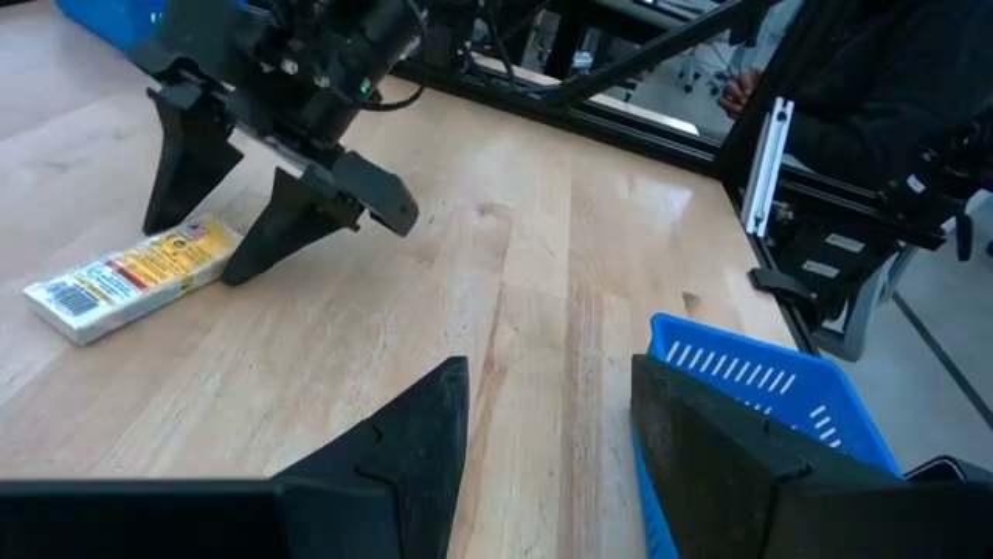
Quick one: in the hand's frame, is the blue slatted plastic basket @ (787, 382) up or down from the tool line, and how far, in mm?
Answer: Down 89 millimetres.
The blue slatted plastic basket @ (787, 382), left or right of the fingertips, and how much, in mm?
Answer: Right 147 millimetres.
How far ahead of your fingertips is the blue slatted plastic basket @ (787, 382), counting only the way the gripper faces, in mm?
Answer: 143 millimetres.
